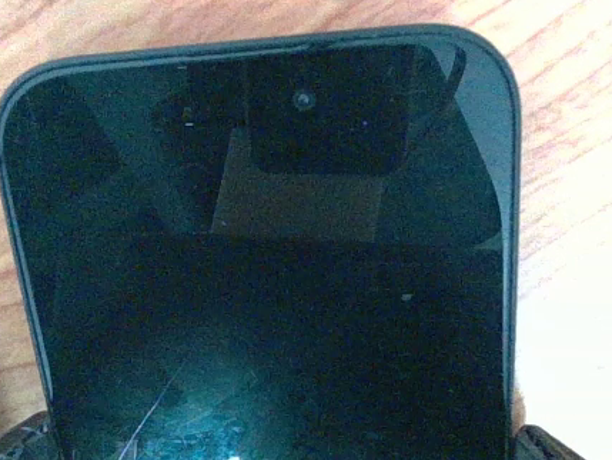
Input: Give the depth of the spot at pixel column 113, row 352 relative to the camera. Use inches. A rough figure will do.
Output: 3 inches
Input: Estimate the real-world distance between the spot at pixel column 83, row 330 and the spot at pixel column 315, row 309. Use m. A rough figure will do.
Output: 0.03 metres
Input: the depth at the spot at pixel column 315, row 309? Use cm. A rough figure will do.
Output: 8 centimetres
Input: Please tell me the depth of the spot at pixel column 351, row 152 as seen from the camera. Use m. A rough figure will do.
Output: 0.07 metres
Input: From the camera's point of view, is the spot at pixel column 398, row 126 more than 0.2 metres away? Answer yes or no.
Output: No
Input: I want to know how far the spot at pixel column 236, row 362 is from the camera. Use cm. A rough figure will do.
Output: 8 centimetres
